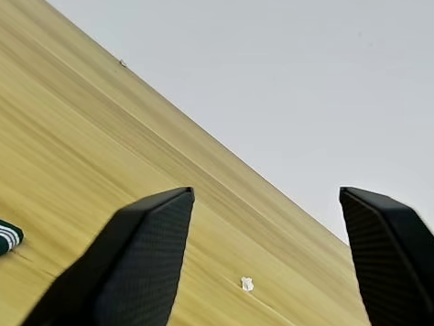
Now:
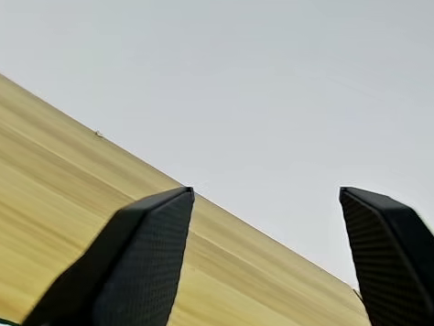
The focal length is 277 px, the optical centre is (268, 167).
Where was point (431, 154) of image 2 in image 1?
out of view
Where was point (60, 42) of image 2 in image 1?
out of view
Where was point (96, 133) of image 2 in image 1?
[120, 62]
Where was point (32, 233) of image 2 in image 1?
[44, 143]
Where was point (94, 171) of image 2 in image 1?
[114, 97]
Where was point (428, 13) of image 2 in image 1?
out of view
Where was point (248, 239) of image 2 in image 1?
[264, 193]
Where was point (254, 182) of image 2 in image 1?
[278, 135]
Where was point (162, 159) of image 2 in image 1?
[184, 97]
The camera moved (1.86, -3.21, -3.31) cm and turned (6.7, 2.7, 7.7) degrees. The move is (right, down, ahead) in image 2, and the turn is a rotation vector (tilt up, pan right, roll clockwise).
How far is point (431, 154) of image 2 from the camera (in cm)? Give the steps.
Same point in image 1: out of view, so can't triangulate
Depth ≈ 60.0 cm
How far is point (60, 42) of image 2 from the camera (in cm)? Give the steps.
Same point in image 1: out of view, so can't triangulate
Depth ≈ 53.2 cm
